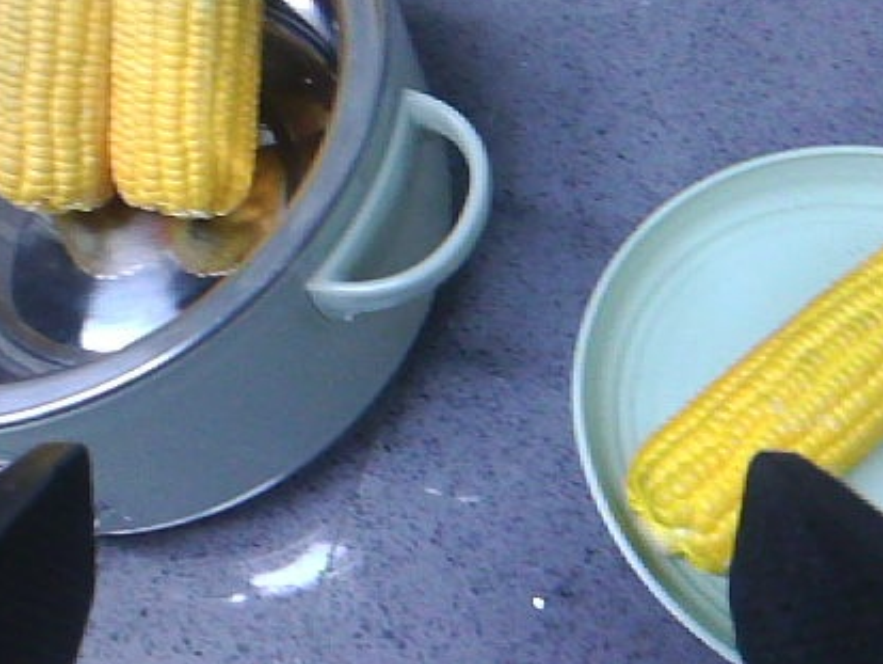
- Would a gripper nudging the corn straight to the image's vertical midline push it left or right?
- left
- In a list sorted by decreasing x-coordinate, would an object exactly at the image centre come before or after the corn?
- after
